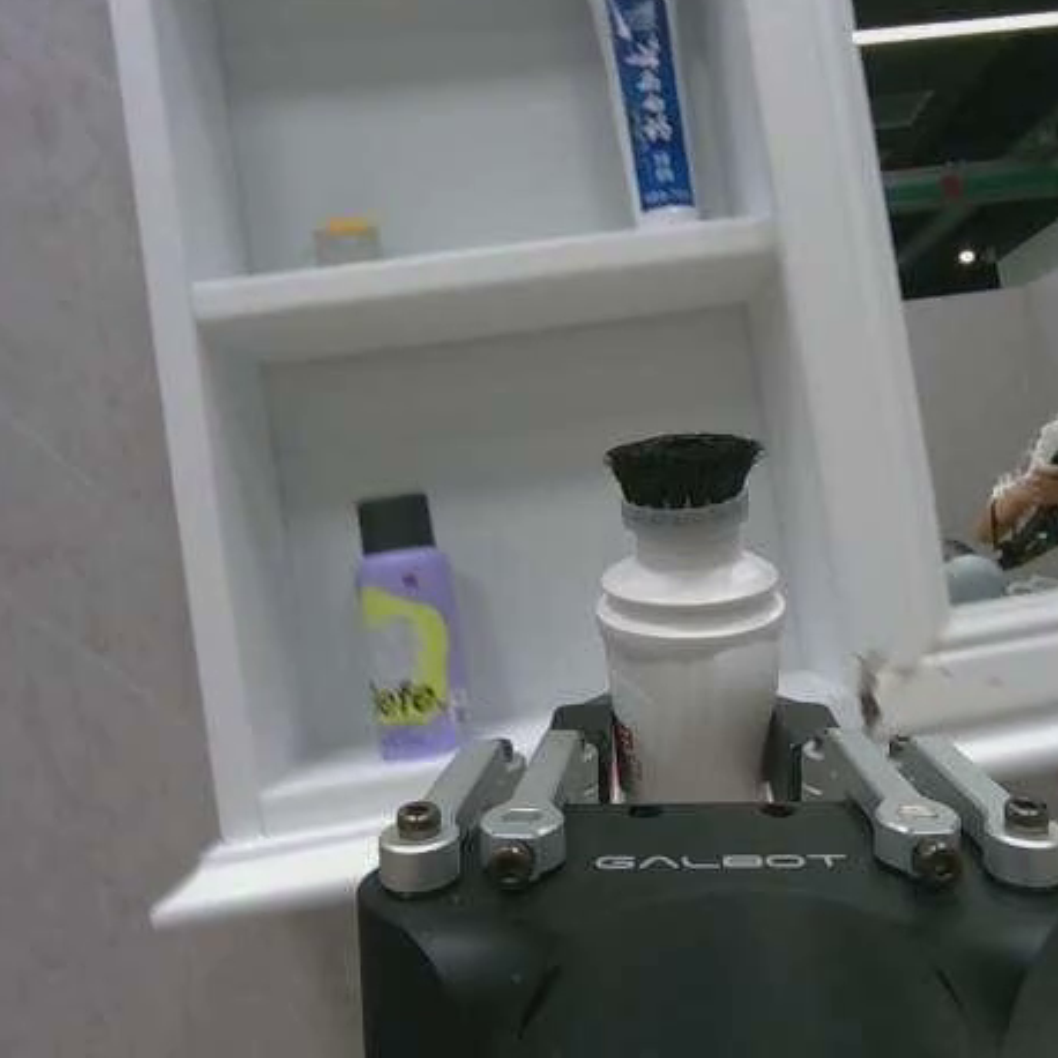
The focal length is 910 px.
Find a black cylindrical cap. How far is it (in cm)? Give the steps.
Position in the image: (391, 520)
Edges: (361, 527), (428, 518)
Size in pixels = √((428 - 361)² + (527 - 518)²) = 68 px
Physical size ≈ 3.0 cm
Distance = focal length · physical size / size in pixels = 910 · 3.0 / 68 = 40.1 cm
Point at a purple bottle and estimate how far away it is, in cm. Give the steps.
Position in the image: (405, 590)
Edges: (393, 498), (427, 755)
Size in pixels = √((427 - 393)² + (755 - 498)²) = 259 px
Physical size ≈ 11.7 cm
Distance = focal length · physical size / size in pixels = 910 · 11.7 / 259 = 41.1 cm
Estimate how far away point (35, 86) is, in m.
0.478
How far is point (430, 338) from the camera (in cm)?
46.8
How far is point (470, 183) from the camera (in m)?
0.487
